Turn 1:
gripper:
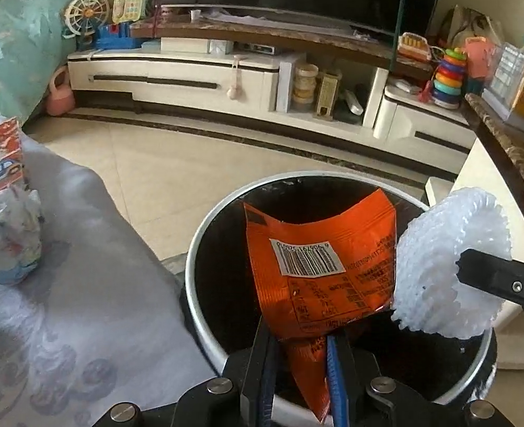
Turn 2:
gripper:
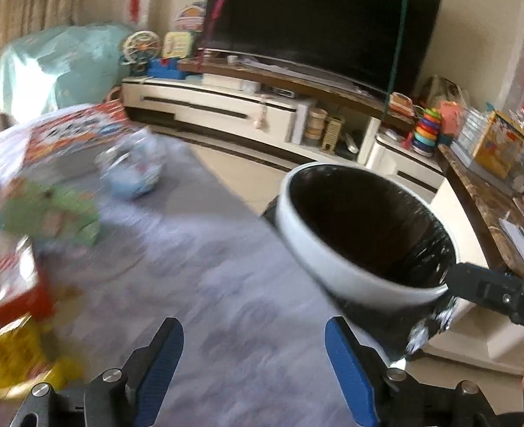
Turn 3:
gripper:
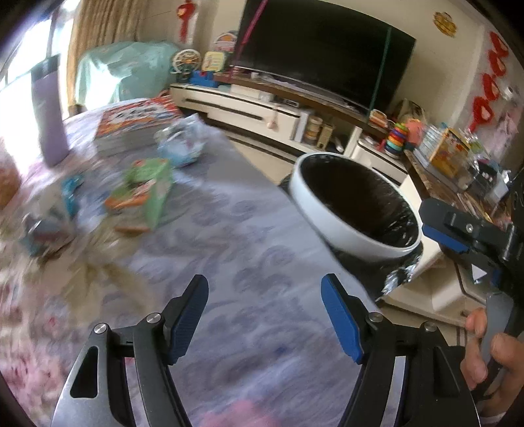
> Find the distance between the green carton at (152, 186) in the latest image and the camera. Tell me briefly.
0.174 metres from the camera.
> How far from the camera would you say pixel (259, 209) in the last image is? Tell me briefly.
Maybe 0.221 metres.
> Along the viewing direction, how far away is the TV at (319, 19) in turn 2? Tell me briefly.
About 1.064 metres from the camera.
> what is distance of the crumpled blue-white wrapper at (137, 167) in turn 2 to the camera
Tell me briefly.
0.247 metres, roughly.
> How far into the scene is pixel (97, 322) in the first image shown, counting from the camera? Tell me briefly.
It's 0.168 metres away.
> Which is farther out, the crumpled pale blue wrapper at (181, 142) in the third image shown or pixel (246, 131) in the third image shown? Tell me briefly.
That's pixel (246, 131) in the third image shown.
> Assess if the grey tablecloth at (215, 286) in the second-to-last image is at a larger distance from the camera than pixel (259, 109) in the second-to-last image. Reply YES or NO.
NO
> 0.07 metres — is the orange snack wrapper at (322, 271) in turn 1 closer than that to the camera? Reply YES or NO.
NO
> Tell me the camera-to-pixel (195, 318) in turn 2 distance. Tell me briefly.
Around 0.169 metres.
